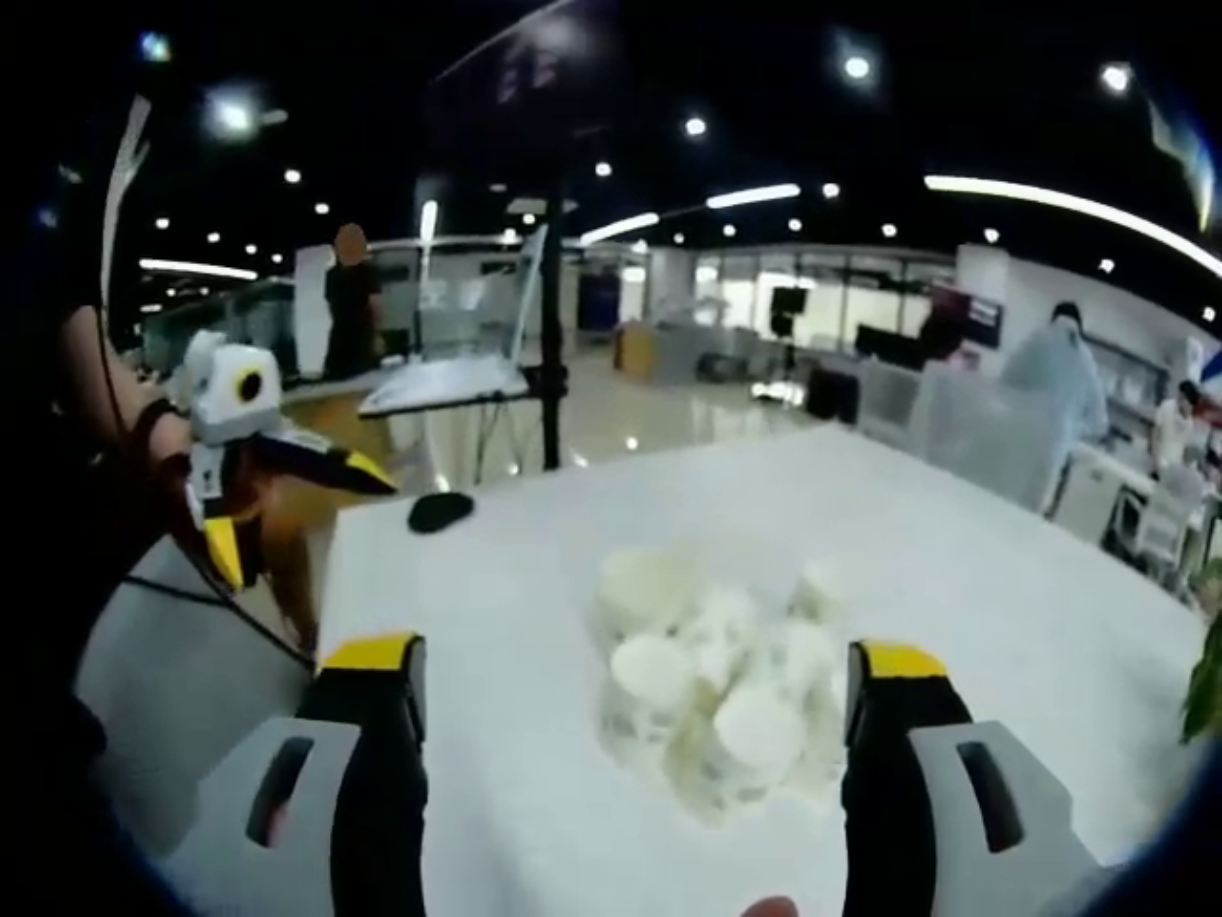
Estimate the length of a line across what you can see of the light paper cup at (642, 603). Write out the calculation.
Physical span: about 6.9 cm
Edges: (596, 603), (690, 603)
Apparent span = 690 - 596 = 94 px
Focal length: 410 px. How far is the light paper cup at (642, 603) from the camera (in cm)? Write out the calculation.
Distance from the camera = focal length * physical span / apparent span = 410 * 6.9 / 94 = 30.1 cm
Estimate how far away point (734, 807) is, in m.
0.17
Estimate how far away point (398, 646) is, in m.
0.09
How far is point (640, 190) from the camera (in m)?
4.20
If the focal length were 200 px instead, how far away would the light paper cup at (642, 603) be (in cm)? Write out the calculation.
Distance from the camera = focal length * physical span / apparent span = 200 * 6.9 / 94 = 14.7 cm
